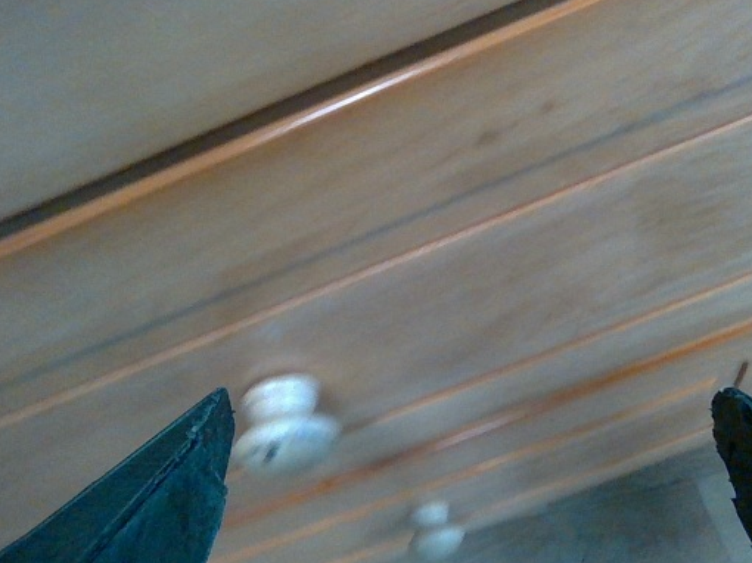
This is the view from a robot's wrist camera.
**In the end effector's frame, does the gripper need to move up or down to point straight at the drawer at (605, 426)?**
down

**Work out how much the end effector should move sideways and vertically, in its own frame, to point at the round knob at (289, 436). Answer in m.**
0.037 m left, then 0.033 m down

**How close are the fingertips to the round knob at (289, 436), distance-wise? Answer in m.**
0.055 m

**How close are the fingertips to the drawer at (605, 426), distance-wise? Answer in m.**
0.164 m

